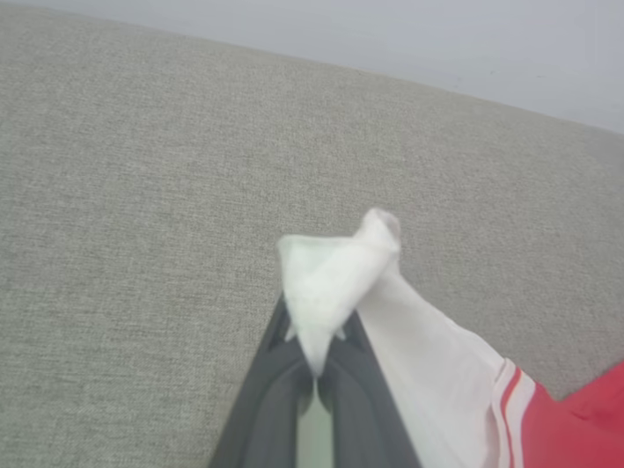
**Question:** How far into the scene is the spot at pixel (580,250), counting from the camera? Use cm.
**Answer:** Estimated at 28.3 centimetres.

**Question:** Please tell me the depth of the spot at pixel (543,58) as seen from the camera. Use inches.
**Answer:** I'd say 22.4 inches.

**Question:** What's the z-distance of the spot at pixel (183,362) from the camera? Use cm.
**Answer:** That's 18.0 centimetres.

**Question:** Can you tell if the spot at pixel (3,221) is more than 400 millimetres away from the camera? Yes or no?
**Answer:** No.

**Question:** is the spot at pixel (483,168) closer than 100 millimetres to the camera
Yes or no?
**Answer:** No.

